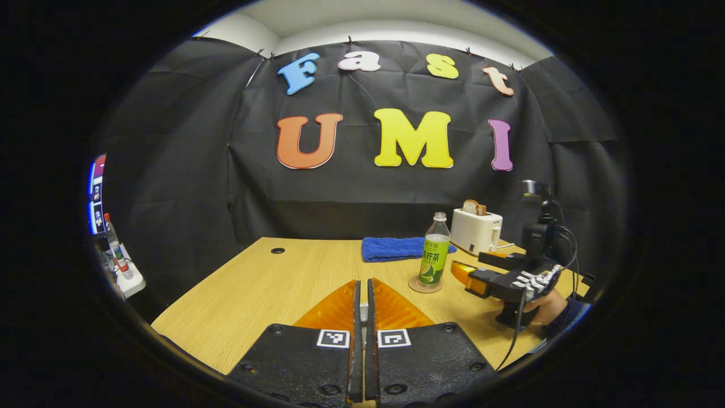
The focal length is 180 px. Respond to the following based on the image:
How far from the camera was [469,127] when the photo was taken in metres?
0.64

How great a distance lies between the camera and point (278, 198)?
0.73 meters

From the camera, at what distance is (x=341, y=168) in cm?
71.2

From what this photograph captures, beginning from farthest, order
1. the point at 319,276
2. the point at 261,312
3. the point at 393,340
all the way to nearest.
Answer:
the point at 319,276 → the point at 261,312 → the point at 393,340

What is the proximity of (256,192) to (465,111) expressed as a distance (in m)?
1.07

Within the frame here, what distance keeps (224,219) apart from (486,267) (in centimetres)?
106.6

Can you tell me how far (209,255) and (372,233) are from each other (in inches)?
29.65

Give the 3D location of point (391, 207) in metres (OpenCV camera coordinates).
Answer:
(0.118, -0.003, 0.706)

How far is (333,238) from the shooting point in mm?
746

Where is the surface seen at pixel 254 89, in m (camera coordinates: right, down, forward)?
(-0.606, -0.755, 0.670)

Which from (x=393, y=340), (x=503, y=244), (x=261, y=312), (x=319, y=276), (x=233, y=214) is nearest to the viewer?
(x=393, y=340)

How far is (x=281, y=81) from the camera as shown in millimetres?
695

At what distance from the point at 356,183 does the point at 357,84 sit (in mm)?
558

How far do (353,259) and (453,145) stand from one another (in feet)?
2.15

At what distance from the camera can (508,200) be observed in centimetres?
66.1

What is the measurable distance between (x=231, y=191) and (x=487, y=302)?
105.3cm

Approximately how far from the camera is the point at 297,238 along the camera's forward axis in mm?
761

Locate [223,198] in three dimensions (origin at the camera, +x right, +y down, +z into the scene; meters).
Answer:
(-0.650, -0.052, 0.672)

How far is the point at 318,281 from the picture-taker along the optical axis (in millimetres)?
412

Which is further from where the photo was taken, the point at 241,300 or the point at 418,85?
the point at 418,85

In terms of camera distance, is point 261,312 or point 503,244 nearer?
point 261,312

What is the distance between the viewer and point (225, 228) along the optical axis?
0.68 meters

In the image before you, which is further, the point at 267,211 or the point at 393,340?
the point at 267,211
